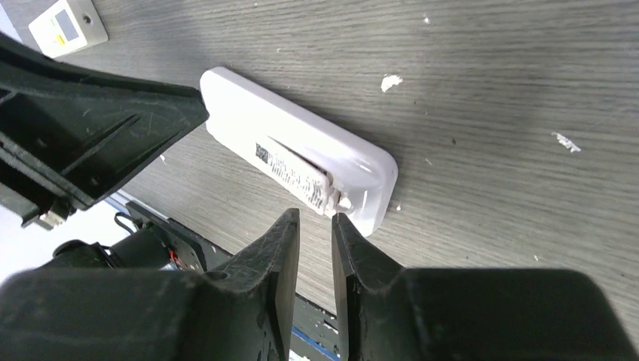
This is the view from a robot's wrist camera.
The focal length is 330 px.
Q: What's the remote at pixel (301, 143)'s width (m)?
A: 0.041 m
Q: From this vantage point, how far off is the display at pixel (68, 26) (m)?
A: 0.275 m
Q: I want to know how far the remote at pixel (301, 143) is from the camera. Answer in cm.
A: 15.6 cm
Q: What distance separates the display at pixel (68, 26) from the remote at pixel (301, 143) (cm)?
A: 26.4 cm
